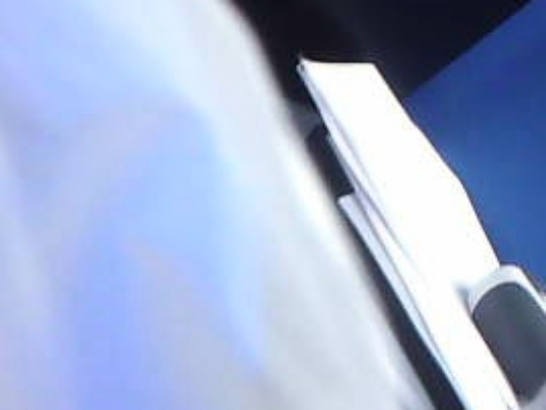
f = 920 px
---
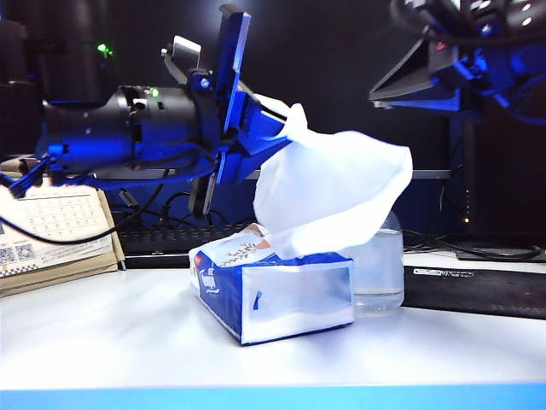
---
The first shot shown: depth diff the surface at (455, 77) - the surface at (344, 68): 13.5 centimetres
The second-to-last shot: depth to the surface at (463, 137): 68.7 centimetres
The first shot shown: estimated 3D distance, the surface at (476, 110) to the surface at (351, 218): 24.8 centimetres
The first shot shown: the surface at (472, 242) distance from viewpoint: 61.3 centimetres
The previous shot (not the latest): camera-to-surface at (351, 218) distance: 47.9 centimetres
